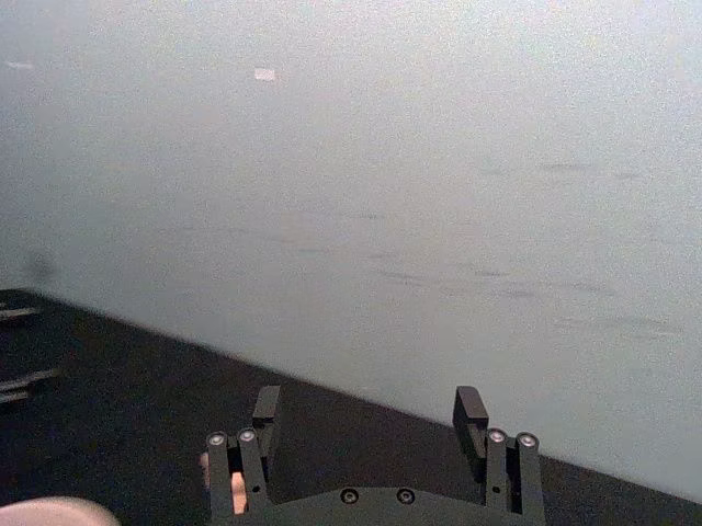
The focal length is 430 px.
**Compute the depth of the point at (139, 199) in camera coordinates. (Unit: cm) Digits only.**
59.5

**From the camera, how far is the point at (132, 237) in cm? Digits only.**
62.3

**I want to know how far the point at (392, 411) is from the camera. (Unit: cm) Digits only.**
49.0

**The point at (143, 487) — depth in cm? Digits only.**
37.6

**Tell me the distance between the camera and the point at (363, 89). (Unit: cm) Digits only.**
42.3

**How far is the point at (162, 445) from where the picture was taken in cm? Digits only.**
42.4

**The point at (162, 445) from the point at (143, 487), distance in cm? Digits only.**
5.1

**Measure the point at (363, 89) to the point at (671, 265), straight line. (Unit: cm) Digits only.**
31.4

